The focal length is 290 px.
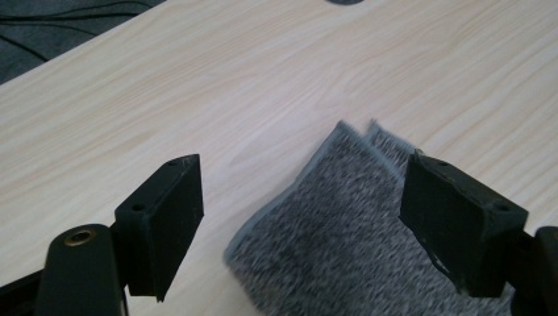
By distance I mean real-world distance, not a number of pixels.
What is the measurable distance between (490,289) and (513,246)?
1.2 centimetres

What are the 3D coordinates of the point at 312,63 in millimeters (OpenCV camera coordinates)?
(27, -72, 220)

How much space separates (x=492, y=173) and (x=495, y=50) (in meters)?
0.102

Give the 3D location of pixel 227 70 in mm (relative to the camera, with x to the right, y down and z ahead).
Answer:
(-40, -68, 222)

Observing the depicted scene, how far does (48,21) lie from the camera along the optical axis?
111.5 cm

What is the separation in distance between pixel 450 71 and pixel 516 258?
0.612 ft

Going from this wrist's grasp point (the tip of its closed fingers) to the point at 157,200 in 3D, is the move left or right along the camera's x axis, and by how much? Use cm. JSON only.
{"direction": "left", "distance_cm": 4.0}

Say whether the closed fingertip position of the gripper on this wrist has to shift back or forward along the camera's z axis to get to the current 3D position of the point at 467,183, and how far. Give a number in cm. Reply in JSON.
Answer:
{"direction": "back", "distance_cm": 3.9}

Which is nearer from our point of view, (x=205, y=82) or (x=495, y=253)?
(x=495, y=253)

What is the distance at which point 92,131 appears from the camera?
0.687 feet

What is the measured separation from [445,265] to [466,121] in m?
0.155

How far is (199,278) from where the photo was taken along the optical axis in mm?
167

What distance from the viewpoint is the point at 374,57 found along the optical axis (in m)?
0.219

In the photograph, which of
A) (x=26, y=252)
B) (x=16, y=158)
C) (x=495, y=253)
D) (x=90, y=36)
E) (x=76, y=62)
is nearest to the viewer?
(x=495, y=253)

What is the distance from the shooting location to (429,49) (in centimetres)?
21.9

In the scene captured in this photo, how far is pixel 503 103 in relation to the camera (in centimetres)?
19.8

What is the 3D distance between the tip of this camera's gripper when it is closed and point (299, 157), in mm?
80

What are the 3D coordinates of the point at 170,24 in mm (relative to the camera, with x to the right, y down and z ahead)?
(-93, -115, 245)

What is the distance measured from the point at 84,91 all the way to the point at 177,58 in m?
0.076

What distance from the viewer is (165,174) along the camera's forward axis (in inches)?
3.21

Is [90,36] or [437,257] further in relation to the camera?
[90,36]

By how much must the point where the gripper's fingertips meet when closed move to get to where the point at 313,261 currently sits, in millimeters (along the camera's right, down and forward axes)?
(11, 54, 54)

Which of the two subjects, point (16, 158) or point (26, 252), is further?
point (16, 158)

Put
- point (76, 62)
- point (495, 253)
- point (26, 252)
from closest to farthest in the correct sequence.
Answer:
point (495, 253) → point (26, 252) → point (76, 62)

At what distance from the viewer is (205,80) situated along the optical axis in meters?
0.220

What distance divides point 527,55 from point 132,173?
0.300 metres

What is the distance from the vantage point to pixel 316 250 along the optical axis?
0.554 ft
